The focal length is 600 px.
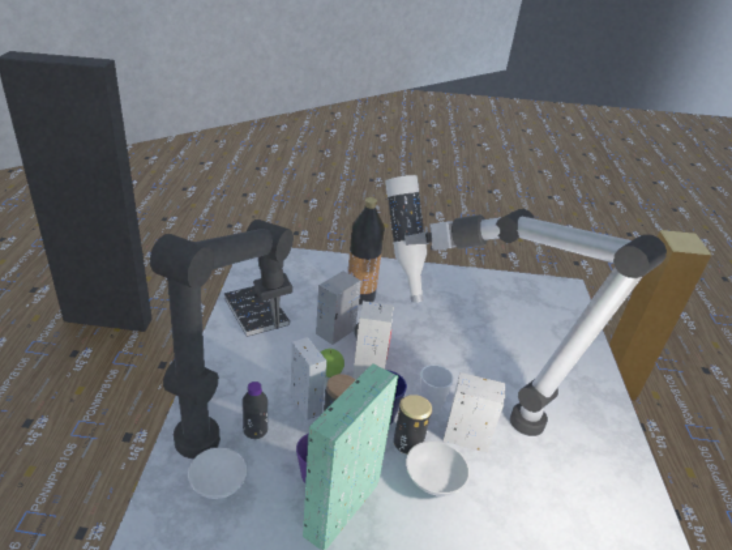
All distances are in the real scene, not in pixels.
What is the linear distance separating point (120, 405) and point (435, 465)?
142.7 cm

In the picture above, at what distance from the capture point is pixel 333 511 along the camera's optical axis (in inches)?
41.29

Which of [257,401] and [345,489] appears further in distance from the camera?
[257,401]

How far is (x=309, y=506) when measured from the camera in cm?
105.2

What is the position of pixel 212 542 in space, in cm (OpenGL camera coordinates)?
(-28.5, -49.6, -108.6)

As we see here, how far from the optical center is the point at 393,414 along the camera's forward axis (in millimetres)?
1344

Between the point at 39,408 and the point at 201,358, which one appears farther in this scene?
the point at 39,408

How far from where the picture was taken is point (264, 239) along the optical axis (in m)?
1.22

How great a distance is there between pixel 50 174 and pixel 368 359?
4.958ft

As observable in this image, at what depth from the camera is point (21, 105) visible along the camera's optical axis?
2.00 meters

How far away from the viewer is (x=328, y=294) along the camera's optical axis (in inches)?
58.81

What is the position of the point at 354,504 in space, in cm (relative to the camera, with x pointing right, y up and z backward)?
(-2.3, -43.8, -114.3)

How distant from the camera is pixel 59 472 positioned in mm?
1950

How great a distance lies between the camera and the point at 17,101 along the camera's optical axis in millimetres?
1990

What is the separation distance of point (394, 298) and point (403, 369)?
0.29 m

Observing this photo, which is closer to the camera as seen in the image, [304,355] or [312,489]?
[312,489]

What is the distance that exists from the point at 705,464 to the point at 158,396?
204.1 cm
